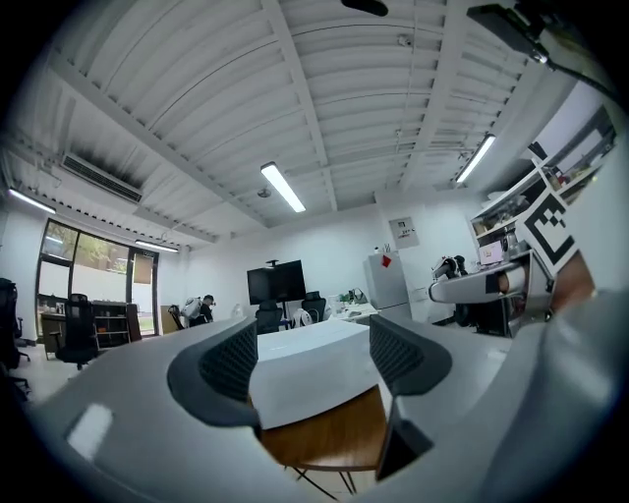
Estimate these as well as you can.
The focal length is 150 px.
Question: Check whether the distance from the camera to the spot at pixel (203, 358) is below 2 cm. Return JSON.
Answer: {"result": false}

